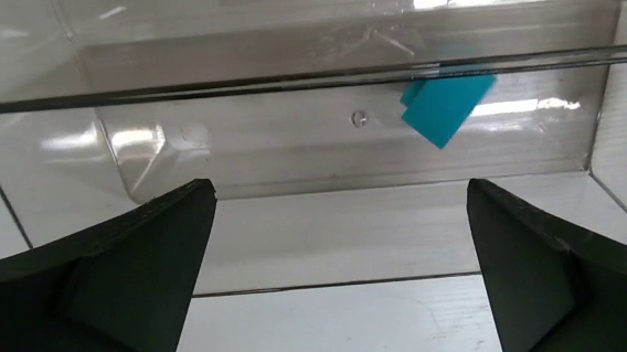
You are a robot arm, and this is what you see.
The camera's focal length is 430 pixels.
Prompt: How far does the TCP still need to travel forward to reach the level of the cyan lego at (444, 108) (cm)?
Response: 3.1 cm.

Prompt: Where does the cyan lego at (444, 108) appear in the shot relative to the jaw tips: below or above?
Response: Above.

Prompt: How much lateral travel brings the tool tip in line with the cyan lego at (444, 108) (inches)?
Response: Right by 1.6 in.

